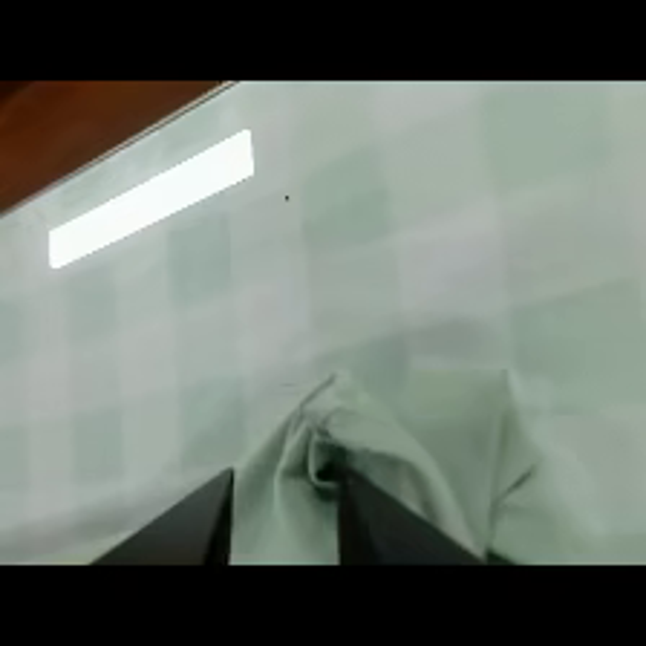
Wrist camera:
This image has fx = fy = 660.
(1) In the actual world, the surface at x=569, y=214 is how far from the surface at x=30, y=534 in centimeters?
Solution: 30.9
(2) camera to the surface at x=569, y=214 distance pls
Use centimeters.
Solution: 21.5
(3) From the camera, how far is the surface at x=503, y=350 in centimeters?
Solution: 22.5
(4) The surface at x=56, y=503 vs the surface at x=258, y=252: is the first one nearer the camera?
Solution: no
